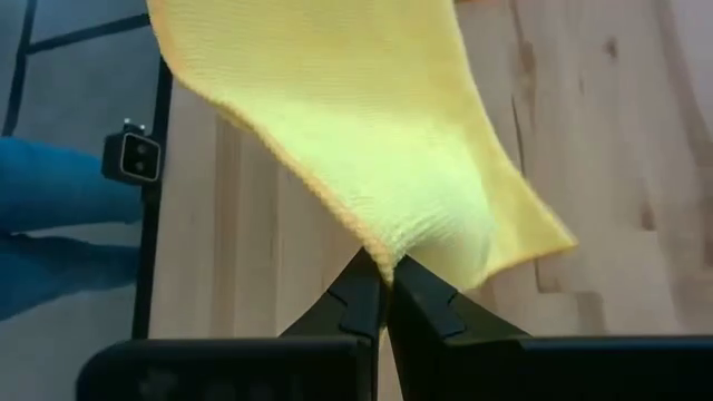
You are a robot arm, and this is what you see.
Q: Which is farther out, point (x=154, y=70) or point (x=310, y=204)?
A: point (x=154, y=70)
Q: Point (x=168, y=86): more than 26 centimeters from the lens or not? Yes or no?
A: yes
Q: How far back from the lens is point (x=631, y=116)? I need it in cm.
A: about 28.9 centimeters
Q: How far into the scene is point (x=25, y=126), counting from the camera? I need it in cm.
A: about 170.3 centimeters
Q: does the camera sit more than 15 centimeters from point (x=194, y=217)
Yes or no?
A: yes
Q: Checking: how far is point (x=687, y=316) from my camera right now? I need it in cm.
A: about 25.2 centimeters
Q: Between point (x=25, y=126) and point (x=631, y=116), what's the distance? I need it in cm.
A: about 229.6 centimeters
